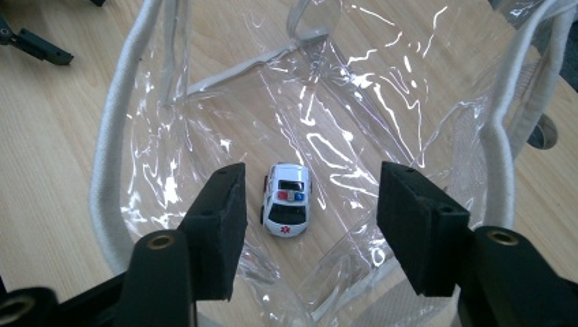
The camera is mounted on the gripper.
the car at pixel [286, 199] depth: 0.233 m.
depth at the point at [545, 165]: 0.318 m.
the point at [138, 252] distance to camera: 0.063 m.
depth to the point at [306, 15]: 0.303 m.
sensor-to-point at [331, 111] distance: 0.309 m.
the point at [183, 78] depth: 0.301 m.
